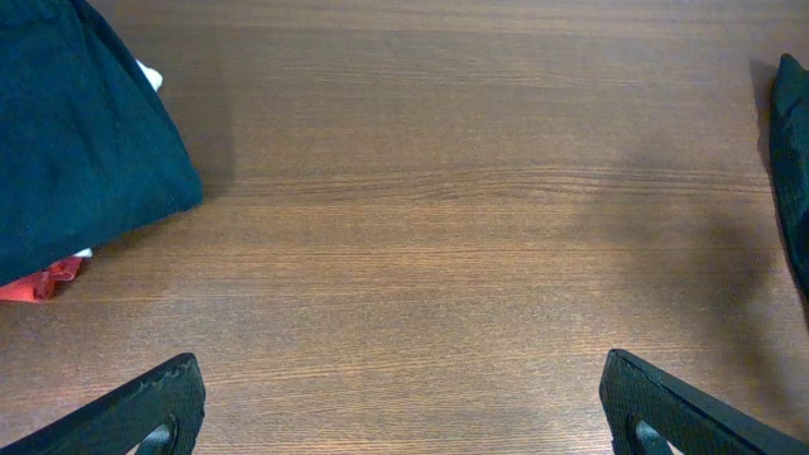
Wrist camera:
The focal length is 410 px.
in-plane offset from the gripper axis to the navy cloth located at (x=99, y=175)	246 mm left, then 33 mm down
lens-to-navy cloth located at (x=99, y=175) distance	326 mm
